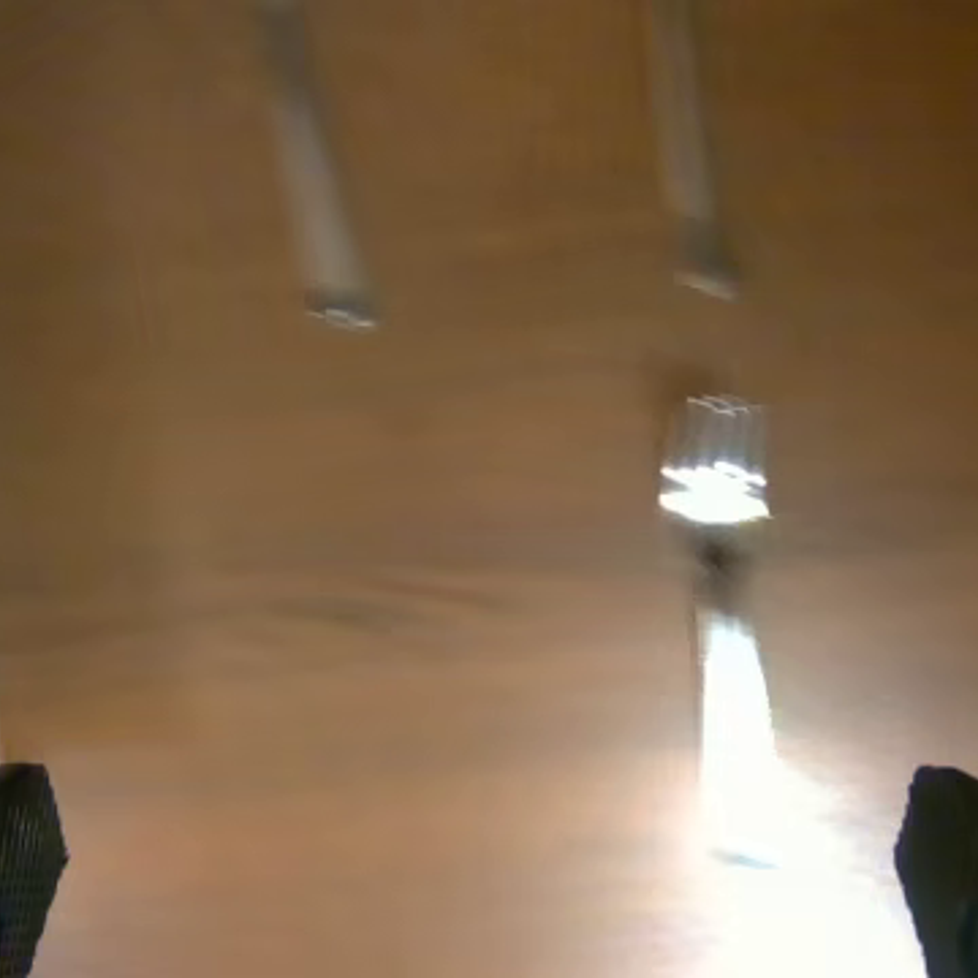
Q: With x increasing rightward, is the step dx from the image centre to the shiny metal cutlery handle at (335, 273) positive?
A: No
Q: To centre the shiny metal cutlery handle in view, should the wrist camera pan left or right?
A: Left
